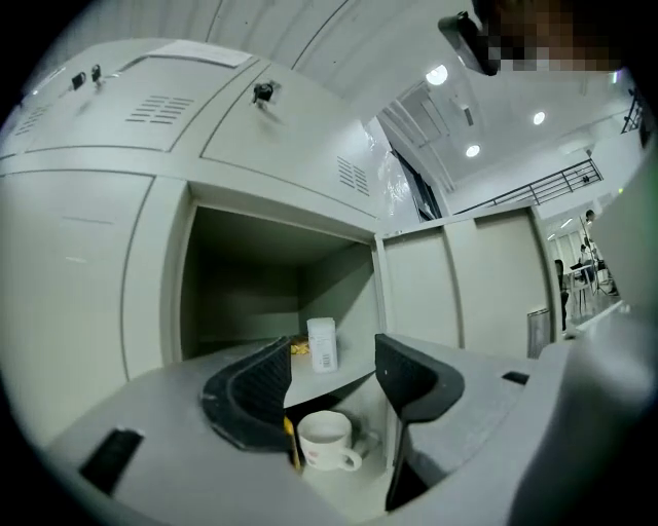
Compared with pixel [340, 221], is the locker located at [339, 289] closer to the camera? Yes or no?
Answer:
No.
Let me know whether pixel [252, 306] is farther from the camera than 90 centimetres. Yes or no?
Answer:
No.
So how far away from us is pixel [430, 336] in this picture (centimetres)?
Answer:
18.1 centimetres.
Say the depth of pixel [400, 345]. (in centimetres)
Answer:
7.0 centimetres.
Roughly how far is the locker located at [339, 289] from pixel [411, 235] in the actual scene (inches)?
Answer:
8.1 inches.
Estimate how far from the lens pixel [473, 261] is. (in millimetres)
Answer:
161 millimetres.
